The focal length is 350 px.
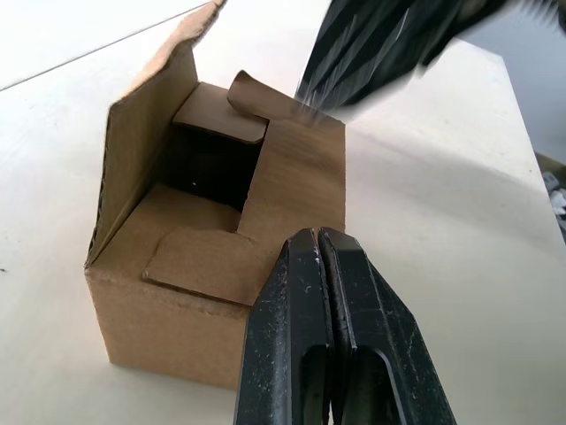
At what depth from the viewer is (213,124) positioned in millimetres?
125

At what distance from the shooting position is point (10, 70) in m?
0.227

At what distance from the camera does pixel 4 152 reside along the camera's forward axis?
0.610 feet

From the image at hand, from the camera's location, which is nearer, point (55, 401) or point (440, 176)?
point (55, 401)

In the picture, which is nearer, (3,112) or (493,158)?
(3,112)

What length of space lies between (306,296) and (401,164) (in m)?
0.230

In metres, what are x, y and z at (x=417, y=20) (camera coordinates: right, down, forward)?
(0.036, -0.051, 0.093)

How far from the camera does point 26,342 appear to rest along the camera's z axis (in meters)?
0.125

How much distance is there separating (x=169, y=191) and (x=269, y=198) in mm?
31

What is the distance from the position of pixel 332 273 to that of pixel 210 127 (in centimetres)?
7.6

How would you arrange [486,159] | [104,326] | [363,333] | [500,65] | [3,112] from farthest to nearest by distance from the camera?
1. [500,65]
2. [486,159]
3. [3,112]
4. [104,326]
5. [363,333]

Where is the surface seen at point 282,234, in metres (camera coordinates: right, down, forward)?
(0.000, 0.007, 0.101)

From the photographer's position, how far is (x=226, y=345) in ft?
0.323

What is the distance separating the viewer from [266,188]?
0.113 metres

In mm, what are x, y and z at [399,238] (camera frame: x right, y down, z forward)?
(71, 17, 212)

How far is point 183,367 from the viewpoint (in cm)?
11.3

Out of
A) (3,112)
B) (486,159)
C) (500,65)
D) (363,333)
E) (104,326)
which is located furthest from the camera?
(500,65)

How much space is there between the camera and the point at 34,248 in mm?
153

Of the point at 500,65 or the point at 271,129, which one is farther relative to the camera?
the point at 500,65

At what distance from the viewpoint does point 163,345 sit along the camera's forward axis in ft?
0.337

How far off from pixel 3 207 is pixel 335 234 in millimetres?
165

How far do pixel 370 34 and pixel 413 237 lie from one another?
0.152 meters
